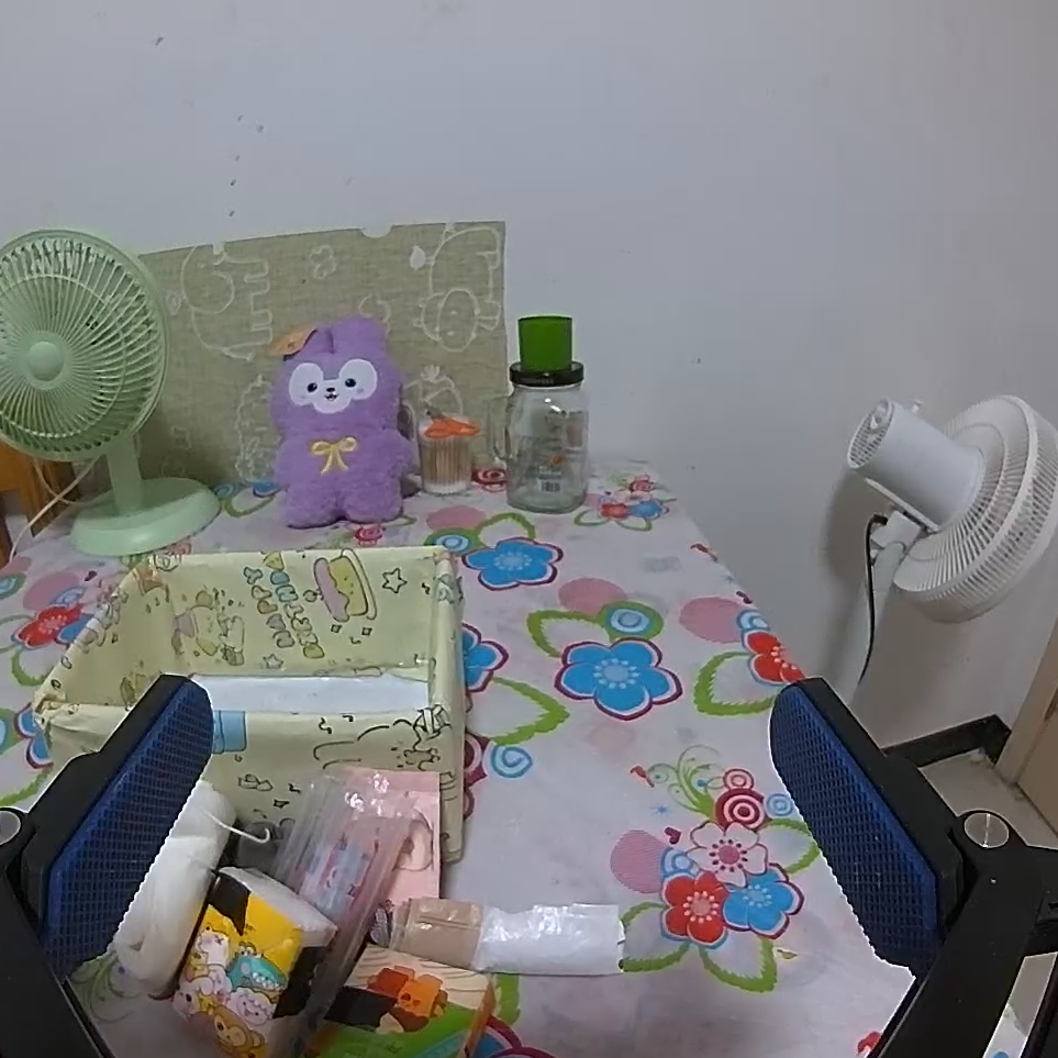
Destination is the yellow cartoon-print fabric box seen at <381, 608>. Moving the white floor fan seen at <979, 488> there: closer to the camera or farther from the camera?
Closer
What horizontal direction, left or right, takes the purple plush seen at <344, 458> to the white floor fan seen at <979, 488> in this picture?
Right
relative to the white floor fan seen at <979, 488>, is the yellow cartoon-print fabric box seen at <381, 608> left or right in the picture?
Left
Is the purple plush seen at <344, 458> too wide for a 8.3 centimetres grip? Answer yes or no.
Yes
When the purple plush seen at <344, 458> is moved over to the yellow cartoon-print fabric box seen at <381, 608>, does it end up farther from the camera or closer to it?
Closer
